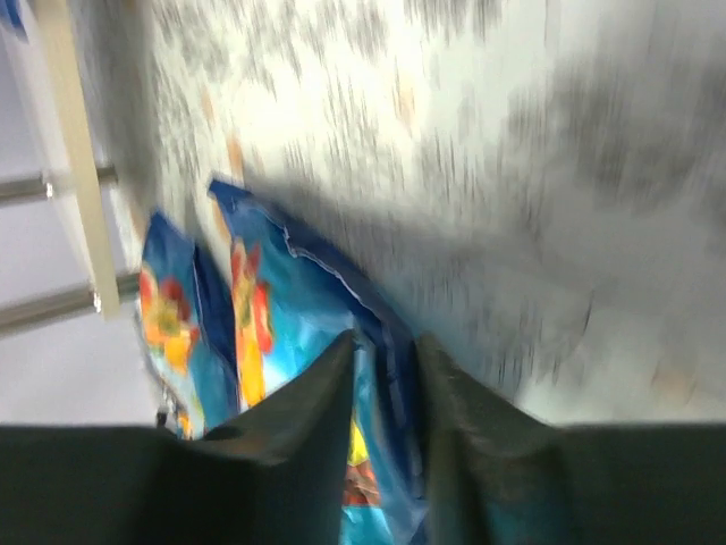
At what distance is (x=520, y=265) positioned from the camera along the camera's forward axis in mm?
135

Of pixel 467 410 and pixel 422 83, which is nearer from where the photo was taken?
pixel 467 410

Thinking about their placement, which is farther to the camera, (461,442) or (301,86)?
(301,86)

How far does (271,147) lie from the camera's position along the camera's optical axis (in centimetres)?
23.5

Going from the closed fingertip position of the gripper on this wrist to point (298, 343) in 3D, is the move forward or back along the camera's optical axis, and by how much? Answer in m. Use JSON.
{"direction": "forward", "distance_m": 0.027}

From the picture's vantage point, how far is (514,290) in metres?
0.139

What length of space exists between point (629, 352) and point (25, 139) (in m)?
0.682

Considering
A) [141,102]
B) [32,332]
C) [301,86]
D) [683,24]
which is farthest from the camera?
[32,332]

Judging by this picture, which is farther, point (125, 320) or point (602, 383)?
point (125, 320)

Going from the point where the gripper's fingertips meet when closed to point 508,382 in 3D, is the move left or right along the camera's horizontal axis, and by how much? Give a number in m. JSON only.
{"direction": "right", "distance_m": 0.039}

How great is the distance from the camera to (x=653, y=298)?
107mm

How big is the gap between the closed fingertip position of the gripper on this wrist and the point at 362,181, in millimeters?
65

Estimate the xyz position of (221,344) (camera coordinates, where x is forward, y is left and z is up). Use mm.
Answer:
(327, 93, -48)

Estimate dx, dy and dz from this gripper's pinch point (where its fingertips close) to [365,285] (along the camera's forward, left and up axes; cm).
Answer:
(3.7, 0.6, 1.5)

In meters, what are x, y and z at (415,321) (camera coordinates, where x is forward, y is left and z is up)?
(0.182, -0.020, -0.018)

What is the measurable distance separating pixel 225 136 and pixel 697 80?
23.7cm

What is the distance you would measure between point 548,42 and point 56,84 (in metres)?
0.292

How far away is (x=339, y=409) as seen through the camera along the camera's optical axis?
107mm

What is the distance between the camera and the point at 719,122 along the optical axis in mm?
87

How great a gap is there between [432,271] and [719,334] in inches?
3.41

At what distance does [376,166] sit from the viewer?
175 millimetres

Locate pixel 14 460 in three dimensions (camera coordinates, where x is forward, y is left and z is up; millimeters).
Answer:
(33, 23, -12)

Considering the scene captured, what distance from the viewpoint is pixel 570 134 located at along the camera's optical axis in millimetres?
112

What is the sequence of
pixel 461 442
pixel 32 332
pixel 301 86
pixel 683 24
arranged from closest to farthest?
pixel 461 442, pixel 683 24, pixel 301 86, pixel 32 332

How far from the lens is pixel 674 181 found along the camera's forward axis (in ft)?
0.317

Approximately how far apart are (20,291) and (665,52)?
76.6cm

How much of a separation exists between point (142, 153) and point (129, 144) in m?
0.038
